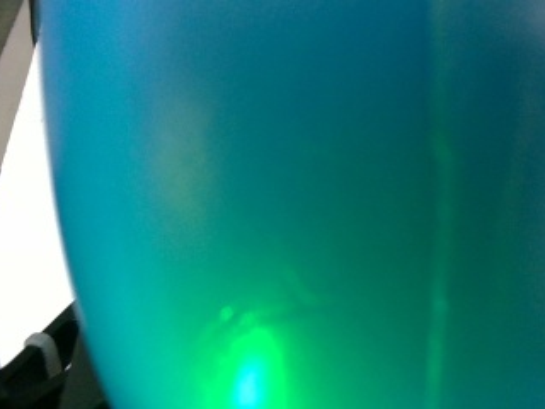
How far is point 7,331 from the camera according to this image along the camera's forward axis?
22.2 centimetres

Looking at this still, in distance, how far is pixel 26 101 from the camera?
0.975ft

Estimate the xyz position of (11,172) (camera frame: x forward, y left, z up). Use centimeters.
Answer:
(27.1, 19.4, 2.3)

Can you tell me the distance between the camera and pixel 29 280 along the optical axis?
235 mm

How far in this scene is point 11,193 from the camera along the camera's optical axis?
262 mm

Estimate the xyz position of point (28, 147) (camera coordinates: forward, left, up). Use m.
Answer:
(0.278, 0.187, 0.044)

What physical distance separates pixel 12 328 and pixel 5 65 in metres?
1.227

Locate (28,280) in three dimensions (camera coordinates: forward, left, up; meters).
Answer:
(0.235, 0.158, -0.049)

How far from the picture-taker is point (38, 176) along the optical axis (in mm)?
268

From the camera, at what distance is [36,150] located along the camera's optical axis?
278mm

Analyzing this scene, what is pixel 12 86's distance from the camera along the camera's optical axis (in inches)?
42.72

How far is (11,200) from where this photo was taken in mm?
260

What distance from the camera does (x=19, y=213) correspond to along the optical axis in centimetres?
25.6
